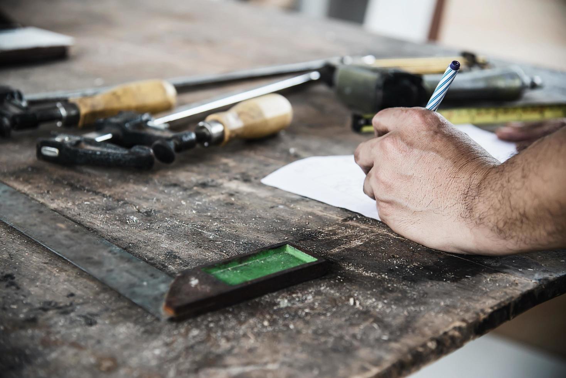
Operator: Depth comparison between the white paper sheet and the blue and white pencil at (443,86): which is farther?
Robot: the white paper sheet
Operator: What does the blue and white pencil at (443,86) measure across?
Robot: 0.8 centimetres
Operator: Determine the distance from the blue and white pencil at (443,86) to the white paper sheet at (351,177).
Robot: 12.9 centimetres
